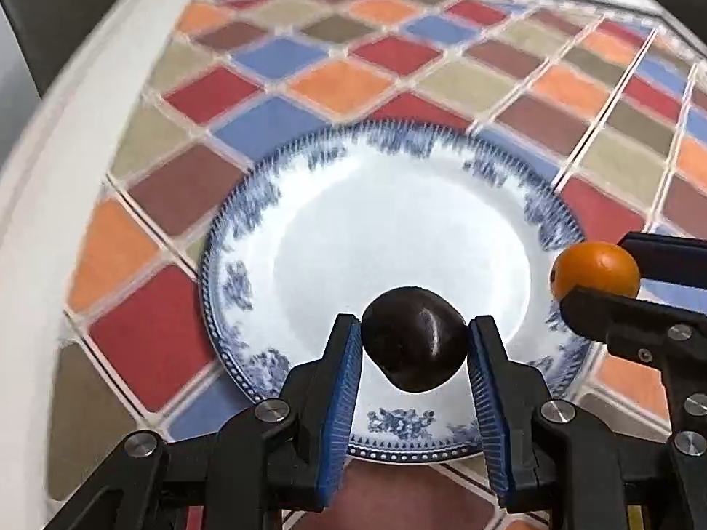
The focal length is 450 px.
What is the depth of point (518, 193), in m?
0.280
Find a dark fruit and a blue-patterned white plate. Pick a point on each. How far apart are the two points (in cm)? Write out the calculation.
Dark fruit: at (412, 332), depth ≈ 10.6 cm
Blue-patterned white plate: at (348, 214), depth ≈ 26.1 cm
Difference in the image plane ≈ 4.8 cm
Depth difference = 26.1 - 10.6 = 15.5 cm
Distance = √(difference in the image plane² + depth difference²) = √(4.8² + 15.5²) = 16.2 cm
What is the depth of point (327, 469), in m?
0.068
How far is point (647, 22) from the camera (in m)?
0.591
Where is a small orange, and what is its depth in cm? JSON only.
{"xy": [602, 267], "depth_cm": 14.2}
